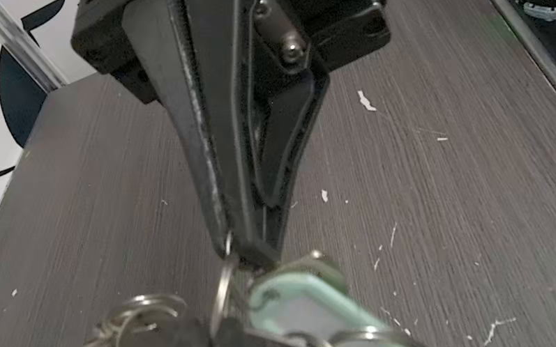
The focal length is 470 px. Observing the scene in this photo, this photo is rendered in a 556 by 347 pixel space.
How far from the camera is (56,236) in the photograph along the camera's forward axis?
22.98 inches

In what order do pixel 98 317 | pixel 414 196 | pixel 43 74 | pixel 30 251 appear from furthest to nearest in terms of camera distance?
pixel 43 74 → pixel 30 251 → pixel 98 317 → pixel 414 196

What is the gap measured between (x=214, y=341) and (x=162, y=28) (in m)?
0.082

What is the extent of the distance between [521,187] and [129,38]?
1.146 feet

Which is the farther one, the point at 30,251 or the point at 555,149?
the point at 30,251

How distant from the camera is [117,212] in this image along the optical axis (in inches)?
22.12

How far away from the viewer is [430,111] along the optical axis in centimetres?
46.9

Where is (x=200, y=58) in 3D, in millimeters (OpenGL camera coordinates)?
(-21, 30, -124)

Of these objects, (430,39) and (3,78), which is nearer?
(430,39)

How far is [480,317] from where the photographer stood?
0.362 metres

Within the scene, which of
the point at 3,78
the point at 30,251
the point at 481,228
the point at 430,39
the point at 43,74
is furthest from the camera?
the point at 43,74

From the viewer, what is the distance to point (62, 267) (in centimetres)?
54.6

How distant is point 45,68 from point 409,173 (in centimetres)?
73.3

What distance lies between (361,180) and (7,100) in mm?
665

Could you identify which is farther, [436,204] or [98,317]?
[98,317]

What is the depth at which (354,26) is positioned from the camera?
0.524 feet

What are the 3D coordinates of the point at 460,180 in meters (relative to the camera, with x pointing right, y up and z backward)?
(0.146, 0.000, -0.421)

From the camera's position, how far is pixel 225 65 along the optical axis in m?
0.120

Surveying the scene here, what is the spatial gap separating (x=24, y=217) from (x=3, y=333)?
0.162 metres

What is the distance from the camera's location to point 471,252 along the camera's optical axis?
38.5 cm

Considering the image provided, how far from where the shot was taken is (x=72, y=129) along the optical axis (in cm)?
71.6

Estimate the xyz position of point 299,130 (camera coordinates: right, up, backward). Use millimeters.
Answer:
(6, 14, -152)

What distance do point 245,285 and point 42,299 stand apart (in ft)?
1.647
